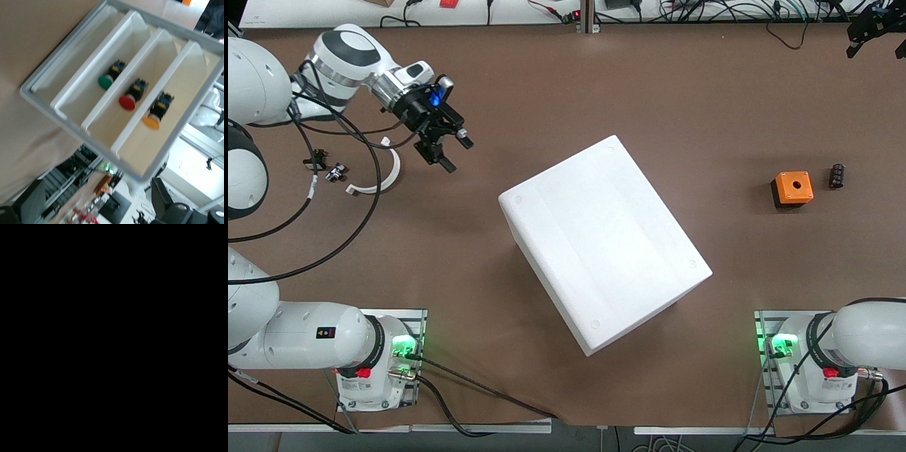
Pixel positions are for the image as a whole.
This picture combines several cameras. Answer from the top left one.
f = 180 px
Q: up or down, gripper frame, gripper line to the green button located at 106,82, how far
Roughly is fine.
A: Estimate: 111 millimeters up.
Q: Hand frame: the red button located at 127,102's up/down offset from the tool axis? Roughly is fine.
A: 68 millimeters up in the tool frame.
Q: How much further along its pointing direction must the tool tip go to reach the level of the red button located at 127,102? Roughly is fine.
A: 232 millimeters in the pointing direction.
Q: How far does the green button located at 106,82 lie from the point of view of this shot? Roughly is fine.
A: It's about 402 millimeters away.
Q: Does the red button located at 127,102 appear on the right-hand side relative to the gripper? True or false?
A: True
